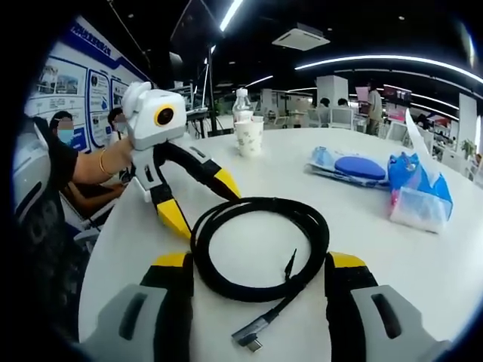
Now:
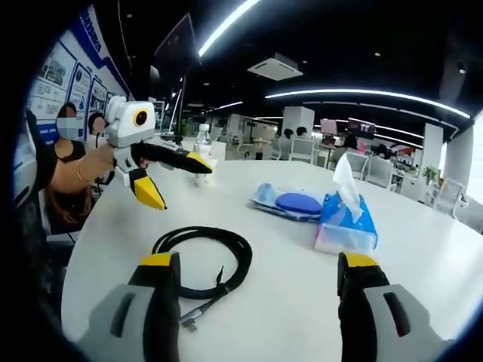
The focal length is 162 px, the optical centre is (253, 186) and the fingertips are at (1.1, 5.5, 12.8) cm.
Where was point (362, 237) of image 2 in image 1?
[437, 205]
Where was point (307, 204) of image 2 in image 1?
[369, 168]
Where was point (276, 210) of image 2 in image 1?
[339, 175]
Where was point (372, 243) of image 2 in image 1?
[445, 212]
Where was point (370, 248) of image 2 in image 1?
[444, 219]
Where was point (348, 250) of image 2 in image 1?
[423, 219]
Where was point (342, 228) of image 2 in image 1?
[420, 193]
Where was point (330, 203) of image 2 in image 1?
[397, 165]
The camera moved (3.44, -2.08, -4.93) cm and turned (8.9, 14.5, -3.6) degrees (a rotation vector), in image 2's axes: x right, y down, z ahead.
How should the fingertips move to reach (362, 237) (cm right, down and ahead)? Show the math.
In image 1: (437, 205)
Lens distortion: too large to triangulate
Depth ~ 19.1 cm
Right of the camera ~ 16.1 cm
Down from the camera ~ 7.6 cm
From the fingertips = (right, down, depth) - fingertips = (16.1, 7.6, 19.1) - (1.1, 5.5, 12.8) = (15.0, 2.1, 6.3) cm
Between the fingers? no
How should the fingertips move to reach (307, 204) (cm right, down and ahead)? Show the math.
In image 1: (369, 168)
Lens distortion: too large to triangulate
Depth ~ 36.6 cm
Right of the camera ~ 12.7 cm
Down from the camera ~ 4.2 cm
From the fingertips = (right, down, depth) - fingertips = (12.7, 4.2, 36.6) - (1.1, 5.5, 12.8) = (11.6, -1.3, 23.8) cm
Between the fingers? no
